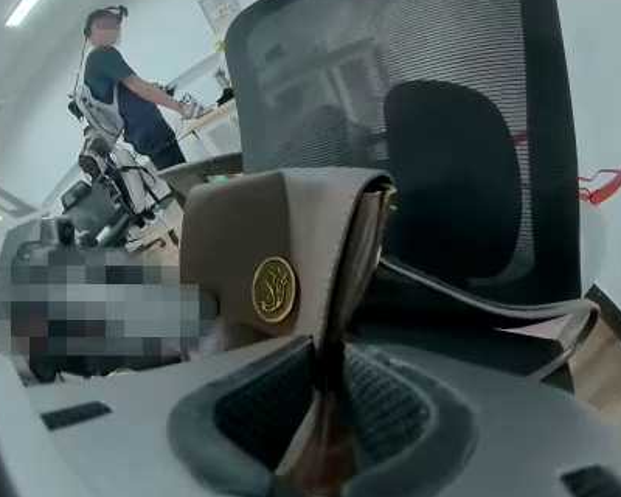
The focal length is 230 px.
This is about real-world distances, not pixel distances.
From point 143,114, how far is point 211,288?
58.90 inches

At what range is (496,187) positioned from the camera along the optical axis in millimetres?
182

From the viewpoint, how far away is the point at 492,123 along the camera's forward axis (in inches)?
6.58

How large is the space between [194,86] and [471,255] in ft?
11.377

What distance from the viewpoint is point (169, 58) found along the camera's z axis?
2149 mm

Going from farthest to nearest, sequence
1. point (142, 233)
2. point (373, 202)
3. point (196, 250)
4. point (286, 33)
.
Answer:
point (142, 233), point (286, 33), point (196, 250), point (373, 202)

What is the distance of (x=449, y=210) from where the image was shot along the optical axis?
0.216m

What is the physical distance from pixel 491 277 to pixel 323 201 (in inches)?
8.91

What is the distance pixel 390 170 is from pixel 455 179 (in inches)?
2.81

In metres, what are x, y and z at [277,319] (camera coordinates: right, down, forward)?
(-0.019, 0.041, 0.134)

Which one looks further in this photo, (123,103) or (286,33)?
(123,103)

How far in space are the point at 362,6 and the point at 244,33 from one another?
234 mm

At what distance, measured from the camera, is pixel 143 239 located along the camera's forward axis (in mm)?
2336

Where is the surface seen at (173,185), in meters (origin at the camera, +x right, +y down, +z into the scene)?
(-0.499, -0.218, 0.766)

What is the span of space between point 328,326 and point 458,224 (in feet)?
0.622

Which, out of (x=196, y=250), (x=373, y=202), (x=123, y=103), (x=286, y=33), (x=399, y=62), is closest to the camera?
(x=373, y=202)

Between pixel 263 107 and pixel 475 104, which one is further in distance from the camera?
pixel 263 107

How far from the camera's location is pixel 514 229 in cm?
18.3

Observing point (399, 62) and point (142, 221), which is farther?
point (142, 221)

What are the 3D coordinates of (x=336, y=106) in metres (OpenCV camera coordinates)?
(0.030, -0.176, 0.258)

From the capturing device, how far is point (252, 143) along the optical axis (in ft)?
1.146

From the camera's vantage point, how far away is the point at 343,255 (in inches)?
4.16

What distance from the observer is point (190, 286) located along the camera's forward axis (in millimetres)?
155
